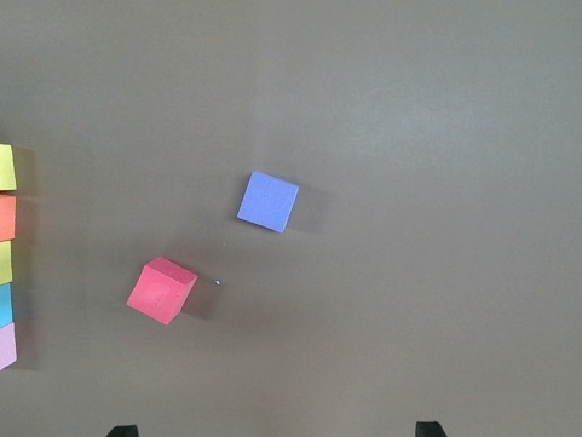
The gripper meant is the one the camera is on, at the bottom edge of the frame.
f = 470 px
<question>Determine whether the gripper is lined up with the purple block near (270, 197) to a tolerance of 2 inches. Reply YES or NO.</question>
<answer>NO</answer>
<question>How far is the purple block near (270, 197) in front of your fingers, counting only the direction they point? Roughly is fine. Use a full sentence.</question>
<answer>Counting only the direction the gripper points, the purple block near (270, 197) is ahead of the jaw tips by 17 inches.</answer>
